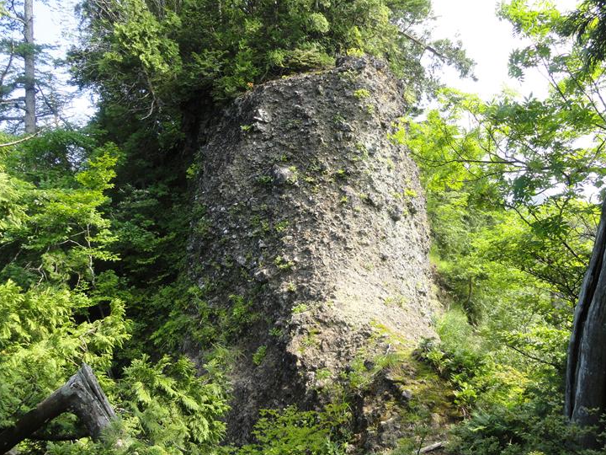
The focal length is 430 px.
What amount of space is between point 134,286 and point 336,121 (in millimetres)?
5673

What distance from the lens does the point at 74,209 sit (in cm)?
814

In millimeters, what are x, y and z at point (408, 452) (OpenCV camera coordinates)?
(1022, 2177, 4154)

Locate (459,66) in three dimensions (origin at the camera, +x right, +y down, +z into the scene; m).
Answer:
(5.11, -5.22, 13.86)

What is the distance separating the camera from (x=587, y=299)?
12.0 ft

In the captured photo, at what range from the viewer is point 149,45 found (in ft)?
31.3

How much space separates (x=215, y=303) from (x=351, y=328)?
279 cm

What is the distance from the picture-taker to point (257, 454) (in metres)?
3.97

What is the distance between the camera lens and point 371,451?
4.99 m

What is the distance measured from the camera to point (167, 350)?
8.13 meters

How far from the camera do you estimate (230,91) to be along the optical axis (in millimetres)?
10230

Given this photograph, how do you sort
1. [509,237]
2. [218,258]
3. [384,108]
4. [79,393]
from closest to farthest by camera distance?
[79,393]
[509,237]
[218,258]
[384,108]

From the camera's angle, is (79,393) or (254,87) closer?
(79,393)

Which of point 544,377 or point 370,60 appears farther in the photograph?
point 370,60

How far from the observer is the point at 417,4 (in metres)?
12.5

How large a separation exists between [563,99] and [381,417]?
4471 millimetres

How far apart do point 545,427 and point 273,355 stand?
162 inches

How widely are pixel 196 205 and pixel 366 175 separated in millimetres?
3865

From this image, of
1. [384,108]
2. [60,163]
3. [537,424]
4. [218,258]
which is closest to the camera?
[537,424]

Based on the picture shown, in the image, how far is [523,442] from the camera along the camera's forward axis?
3.87 m

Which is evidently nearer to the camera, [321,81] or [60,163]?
[321,81]

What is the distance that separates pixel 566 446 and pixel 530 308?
431 centimetres

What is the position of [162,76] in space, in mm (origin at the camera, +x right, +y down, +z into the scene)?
(-3342, -3607, 10217)
